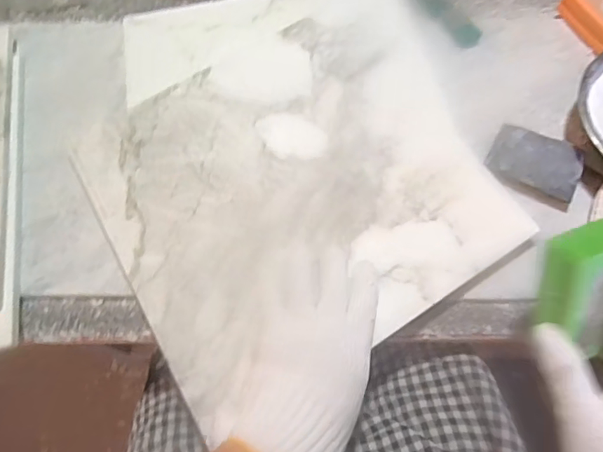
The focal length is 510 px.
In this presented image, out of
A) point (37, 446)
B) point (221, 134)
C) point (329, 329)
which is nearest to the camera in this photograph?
point (329, 329)

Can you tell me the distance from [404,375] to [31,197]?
372 millimetres

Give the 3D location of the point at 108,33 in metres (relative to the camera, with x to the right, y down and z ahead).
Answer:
(-0.210, -0.212, 0.548)

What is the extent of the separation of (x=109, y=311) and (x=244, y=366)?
13.3 cm

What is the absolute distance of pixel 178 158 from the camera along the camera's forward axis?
0.46 metres

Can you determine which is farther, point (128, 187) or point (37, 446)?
point (37, 446)

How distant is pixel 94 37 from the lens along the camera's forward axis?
0.55 metres

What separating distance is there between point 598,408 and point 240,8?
18.88 inches

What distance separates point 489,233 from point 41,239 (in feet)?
1.26

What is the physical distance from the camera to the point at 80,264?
1.483 ft

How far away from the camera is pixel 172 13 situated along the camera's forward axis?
0.53 metres

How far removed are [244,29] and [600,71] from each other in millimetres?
345

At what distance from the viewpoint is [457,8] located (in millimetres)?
523

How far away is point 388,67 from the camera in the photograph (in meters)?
0.48

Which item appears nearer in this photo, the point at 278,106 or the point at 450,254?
the point at 450,254

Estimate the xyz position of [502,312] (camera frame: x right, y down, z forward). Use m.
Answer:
(0.167, 0.069, 0.423)

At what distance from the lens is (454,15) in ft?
1.69

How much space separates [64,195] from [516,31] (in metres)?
0.48

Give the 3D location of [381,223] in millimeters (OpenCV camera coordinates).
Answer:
(67, -4, 423)

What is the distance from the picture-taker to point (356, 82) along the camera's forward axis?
473mm

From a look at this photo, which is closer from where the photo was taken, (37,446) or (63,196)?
(63,196)

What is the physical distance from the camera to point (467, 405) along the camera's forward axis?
0.44 meters

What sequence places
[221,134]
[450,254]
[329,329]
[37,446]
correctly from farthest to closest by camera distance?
[37,446] → [221,134] → [450,254] → [329,329]
